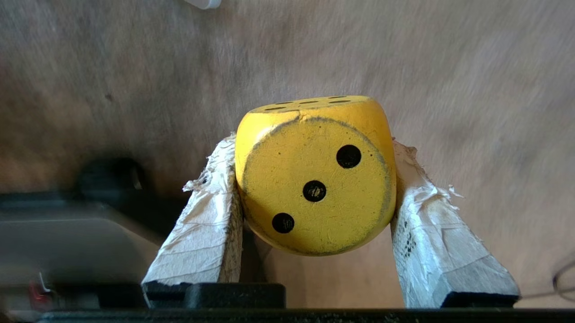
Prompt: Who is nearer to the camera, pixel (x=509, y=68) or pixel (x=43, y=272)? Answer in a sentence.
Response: I'd say pixel (x=43, y=272).

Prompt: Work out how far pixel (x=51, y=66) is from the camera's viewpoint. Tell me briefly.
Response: About 0.532 m from the camera.

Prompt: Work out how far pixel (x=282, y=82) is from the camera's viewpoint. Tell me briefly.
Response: About 0.534 m from the camera.

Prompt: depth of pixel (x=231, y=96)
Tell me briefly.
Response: Roughly 0.544 m from the viewpoint.

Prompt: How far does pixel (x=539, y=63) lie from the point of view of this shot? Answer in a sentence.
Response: The camera is 0.518 m from pixel (x=539, y=63).

